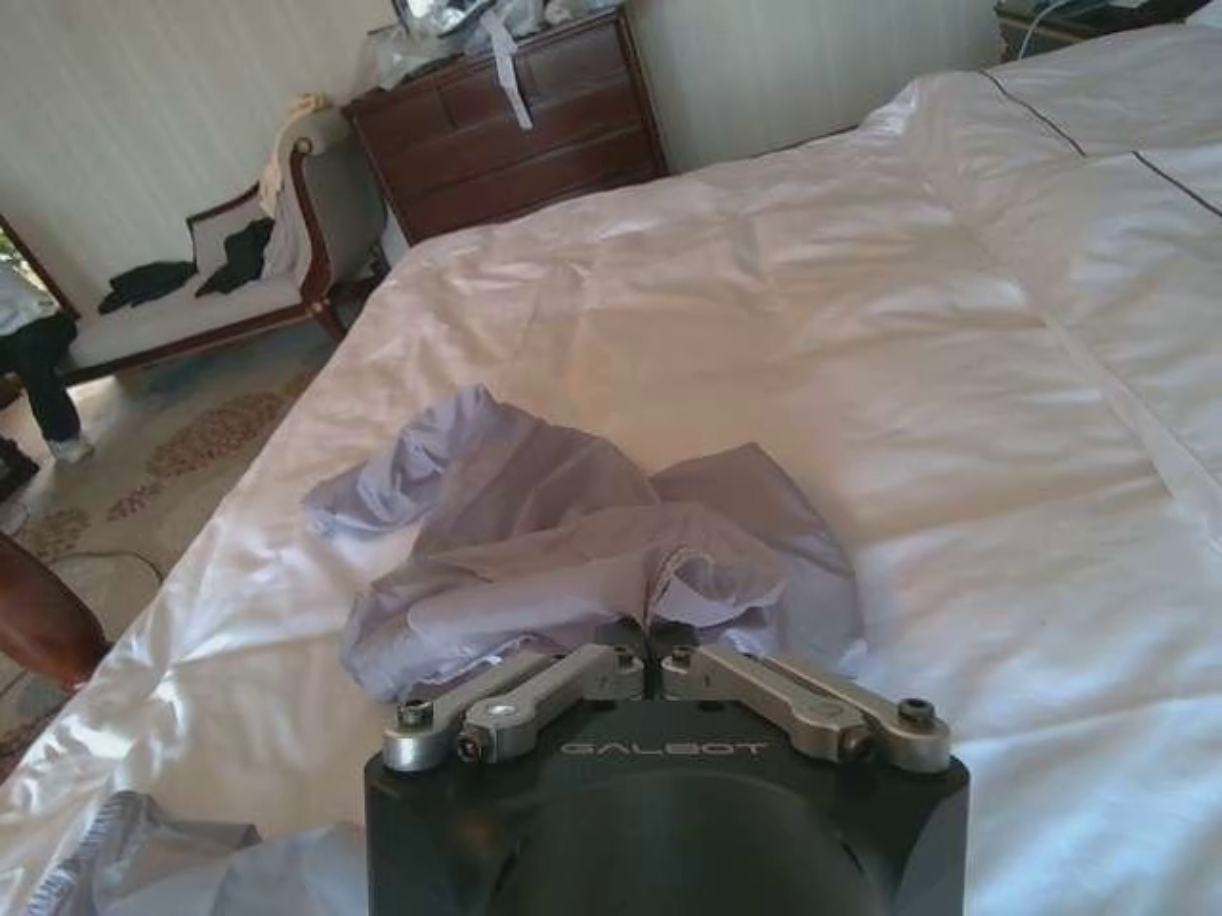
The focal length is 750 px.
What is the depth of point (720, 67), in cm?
322.3
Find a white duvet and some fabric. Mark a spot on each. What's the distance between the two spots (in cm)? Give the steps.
White duvet: pixel (951, 306), depth ~ 82.2 cm
Fabric: pixel (31, 352), depth ~ 318.7 cm
Gap in the image plane ~ 286.1 cm
Depth gap = 318.7 - 82.2 = 236.5 cm
Distance = sqrt(gap in the image plane**2 + depth gap**2) = sqrt(286.1**2 + 236.5**2) = 371.2 cm
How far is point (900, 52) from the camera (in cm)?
314.9
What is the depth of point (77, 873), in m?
0.514
